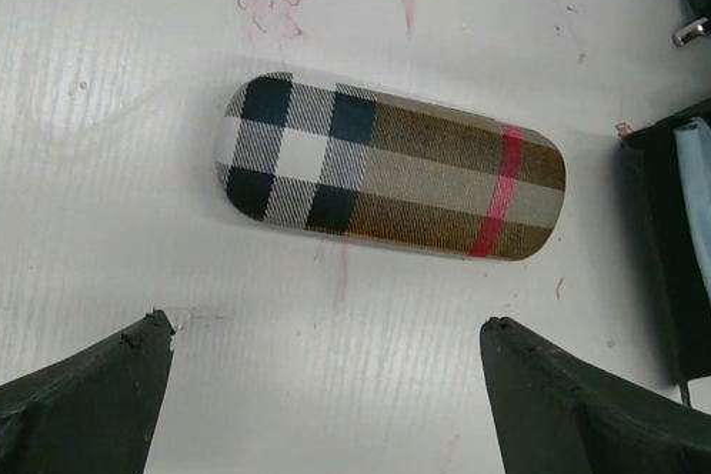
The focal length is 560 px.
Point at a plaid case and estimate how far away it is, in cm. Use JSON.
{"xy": [321, 157], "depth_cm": 21.4}
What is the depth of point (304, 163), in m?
0.213
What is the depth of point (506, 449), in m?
0.129
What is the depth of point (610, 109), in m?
0.300
